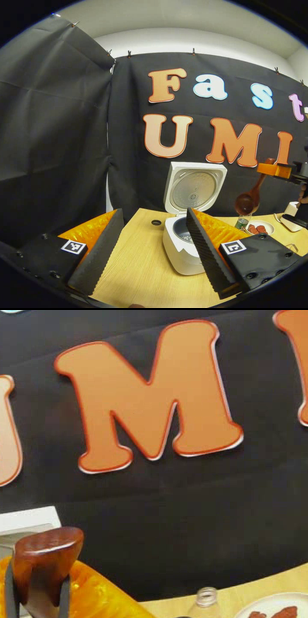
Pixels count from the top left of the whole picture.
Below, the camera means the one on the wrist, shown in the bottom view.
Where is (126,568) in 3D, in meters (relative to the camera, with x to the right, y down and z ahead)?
(-0.048, 0.302, 0.689)

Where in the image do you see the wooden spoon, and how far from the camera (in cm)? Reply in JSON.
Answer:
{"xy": [44, 570], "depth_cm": 9.6}

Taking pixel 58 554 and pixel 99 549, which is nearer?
pixel 58 554

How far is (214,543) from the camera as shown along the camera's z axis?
67.7cm

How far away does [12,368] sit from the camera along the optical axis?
56.1 centimetres

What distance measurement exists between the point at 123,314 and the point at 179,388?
22.0 cm

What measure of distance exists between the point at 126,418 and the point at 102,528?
294 mm

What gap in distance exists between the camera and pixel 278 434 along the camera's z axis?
0.621 m

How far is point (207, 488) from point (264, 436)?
185mm

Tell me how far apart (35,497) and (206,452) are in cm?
41.8

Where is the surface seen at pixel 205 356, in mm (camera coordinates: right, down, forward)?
(128, -248, 572)

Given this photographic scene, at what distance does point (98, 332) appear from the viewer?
55.1 centimetres

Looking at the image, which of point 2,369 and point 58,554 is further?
point 2,369

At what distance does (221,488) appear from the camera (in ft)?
2.113

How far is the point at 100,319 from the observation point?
1.789 feet

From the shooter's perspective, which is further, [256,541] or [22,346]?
[256,541]

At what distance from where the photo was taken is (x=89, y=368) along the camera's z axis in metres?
0.565

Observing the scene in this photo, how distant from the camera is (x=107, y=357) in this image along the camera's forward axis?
0.561 metres
